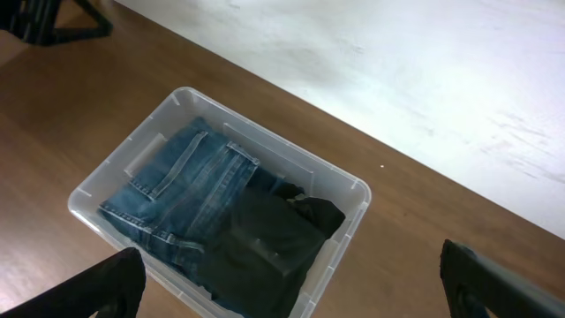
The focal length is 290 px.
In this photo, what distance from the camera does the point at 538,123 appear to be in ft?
1.303

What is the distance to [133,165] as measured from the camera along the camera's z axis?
0.495m

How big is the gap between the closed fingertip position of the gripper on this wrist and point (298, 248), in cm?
30.2

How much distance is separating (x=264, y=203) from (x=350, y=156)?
0.912 feet

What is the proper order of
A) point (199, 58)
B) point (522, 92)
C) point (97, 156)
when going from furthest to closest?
point (199, 58), point (97, 156), point (522, 92)

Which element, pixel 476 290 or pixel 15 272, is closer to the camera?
pixel 476 290

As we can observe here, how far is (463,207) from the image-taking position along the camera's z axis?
0.569 m

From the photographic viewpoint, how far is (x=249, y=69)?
73.0cm

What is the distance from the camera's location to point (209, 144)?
501 mm

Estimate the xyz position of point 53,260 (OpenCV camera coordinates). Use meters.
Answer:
(-0.413, 0.186, 0.517)

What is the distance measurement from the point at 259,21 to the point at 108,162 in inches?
15.31

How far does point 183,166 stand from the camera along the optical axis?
485mm

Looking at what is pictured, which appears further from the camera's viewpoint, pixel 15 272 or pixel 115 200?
pixel 15 272

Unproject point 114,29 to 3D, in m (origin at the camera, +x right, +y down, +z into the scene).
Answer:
(-0.469, -0.363, 0.804)

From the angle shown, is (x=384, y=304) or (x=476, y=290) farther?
(x=384, y=304)

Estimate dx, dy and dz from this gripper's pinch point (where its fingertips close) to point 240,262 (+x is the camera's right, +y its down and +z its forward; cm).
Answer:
(-5.1, 10.2, 27.9)

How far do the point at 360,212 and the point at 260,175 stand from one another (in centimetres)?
17.9

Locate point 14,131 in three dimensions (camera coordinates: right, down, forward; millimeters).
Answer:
(-604, -61, 645)

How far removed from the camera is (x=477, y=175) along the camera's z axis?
0.544m

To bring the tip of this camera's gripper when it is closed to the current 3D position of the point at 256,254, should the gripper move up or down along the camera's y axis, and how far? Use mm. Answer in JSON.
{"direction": "down", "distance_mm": 92}

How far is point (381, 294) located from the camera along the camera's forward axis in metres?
0.496

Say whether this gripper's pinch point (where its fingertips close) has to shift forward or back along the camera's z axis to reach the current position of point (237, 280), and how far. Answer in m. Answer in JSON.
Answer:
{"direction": "forward", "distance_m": 0.275}

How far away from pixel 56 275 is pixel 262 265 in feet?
1.333

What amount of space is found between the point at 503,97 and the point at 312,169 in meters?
0.292

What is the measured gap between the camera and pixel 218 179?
484mm

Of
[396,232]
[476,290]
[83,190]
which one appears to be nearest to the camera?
[476,290]

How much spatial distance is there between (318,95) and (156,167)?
0.373 m
